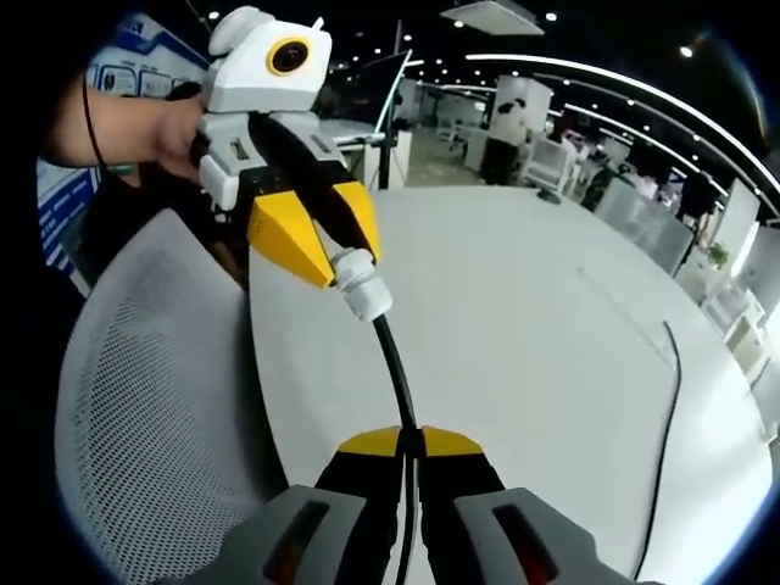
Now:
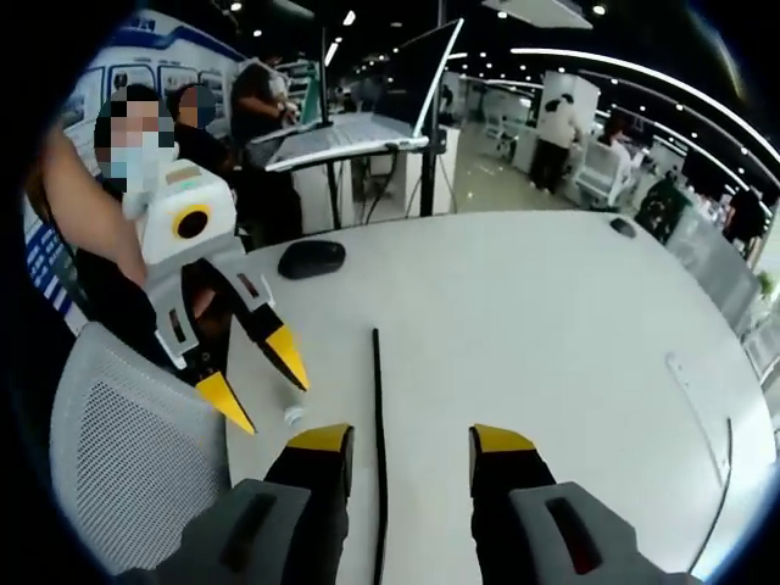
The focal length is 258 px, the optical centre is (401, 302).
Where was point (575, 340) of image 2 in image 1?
[493, 250]
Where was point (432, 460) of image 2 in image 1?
[396, 298]
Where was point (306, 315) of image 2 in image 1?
hidden
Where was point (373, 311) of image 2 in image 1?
hidden
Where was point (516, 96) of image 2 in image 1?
[470, 101]
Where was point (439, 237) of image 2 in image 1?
[393, 200]
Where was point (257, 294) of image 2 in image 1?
moved
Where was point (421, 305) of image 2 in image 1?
[382, 231]
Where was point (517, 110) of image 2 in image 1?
[471, 114]
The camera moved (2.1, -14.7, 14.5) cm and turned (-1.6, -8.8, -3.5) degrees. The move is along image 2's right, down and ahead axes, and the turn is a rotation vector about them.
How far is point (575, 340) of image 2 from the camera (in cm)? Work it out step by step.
Match in image 1: (493, 250)
Lens distortion: too large to triangulate
Depth ≈ 27.9 cm
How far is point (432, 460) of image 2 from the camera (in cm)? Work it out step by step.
Match in image 1: (396, 298)
Lens distortion: too large to triangulate
Depth ≈ 19.0 cm
